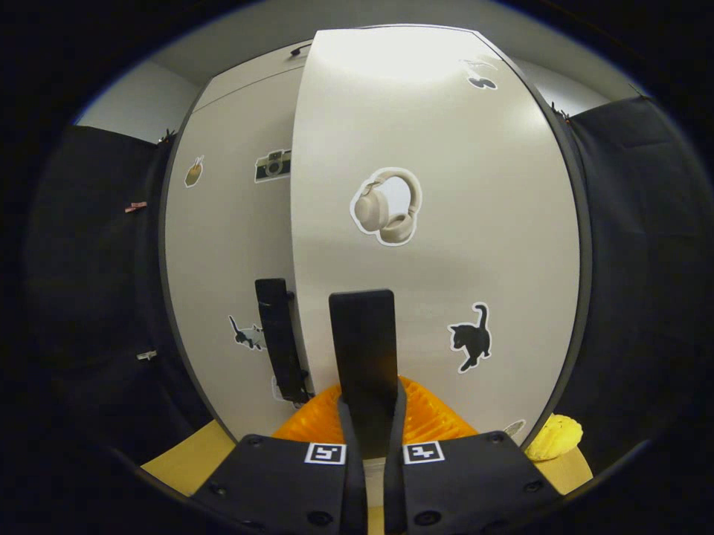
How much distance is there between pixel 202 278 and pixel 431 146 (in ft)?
0.900

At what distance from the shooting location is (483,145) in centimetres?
14.0

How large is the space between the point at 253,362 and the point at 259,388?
0.144 ft

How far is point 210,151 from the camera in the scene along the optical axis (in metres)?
0.222

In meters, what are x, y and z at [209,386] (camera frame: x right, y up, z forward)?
(-0.220, -0.193, 0.258)

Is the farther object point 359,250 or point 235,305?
point 235,305

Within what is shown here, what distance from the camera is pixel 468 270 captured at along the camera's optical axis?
0.153 metres

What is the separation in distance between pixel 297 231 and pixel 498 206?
141 millimetres

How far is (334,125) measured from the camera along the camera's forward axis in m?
0.140

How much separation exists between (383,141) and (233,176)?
172 millimetres

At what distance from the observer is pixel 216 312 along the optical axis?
0.238 meters

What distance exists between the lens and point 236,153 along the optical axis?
8.50 inches

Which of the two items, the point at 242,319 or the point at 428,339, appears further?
the point at 242,319

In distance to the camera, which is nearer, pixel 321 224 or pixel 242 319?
pixel 321 224

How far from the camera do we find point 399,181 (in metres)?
0.147

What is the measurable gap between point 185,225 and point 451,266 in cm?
29.4

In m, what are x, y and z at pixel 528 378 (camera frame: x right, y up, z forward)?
(0.158, -0.118, 0.157)

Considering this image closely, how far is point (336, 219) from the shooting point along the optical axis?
14.8 cm

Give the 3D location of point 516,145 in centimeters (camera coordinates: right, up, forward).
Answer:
(12.7, 11.6, 13.8)

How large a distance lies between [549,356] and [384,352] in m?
0.178

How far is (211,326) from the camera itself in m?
0.242
